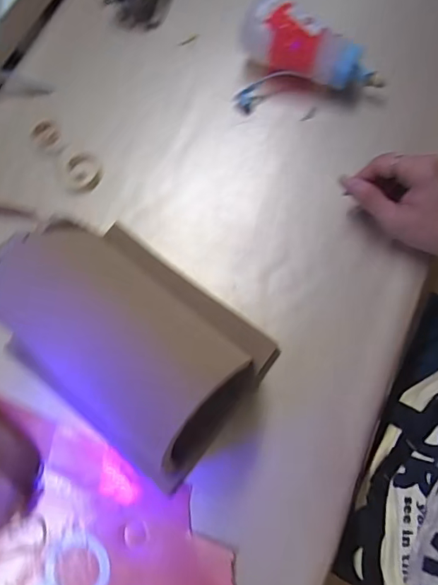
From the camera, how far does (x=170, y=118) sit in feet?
1.678

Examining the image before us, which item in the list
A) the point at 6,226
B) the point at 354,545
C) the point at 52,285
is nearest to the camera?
the point at 52,285

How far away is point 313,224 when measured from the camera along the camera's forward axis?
45.1 centimetres

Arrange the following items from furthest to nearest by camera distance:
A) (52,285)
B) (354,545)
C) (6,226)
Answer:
(6,226) → (354,545) → (52,285)

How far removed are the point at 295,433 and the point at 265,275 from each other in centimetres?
14.7

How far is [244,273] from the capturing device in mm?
439

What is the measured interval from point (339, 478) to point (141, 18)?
548 millimetres

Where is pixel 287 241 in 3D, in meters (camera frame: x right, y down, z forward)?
(0.068, -0.051, 0.447)

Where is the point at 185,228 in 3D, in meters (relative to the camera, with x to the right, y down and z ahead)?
(-0.034, -0.066, 0.462)

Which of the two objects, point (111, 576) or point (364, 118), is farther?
point (364, 118)

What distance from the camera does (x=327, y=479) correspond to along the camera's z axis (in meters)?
0.391

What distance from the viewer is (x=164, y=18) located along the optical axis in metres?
0.526

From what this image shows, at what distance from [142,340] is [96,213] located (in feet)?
0.532

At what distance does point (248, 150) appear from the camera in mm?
480

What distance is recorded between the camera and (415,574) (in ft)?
0.788

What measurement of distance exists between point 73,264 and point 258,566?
0.290m

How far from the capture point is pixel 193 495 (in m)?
0.391

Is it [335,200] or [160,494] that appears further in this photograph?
[335,200]

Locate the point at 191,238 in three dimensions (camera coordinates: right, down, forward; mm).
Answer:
(-28, -55, 459)

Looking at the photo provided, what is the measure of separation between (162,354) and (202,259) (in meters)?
0.107

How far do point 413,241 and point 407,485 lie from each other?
8.06 inches

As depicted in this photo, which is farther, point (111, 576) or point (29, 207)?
point (29, 207)

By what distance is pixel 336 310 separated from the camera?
0.416 m
